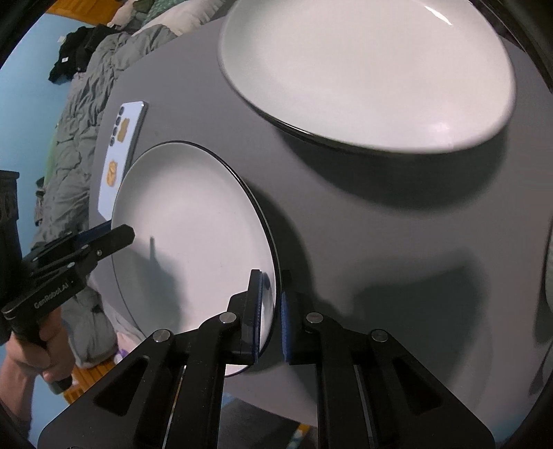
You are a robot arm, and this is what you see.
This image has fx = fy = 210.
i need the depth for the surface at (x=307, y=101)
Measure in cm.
10.4 cm.

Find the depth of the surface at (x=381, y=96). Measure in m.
0.090 m.

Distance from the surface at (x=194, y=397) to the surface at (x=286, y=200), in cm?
11.1 cm.

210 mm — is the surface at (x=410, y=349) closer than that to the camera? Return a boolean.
True

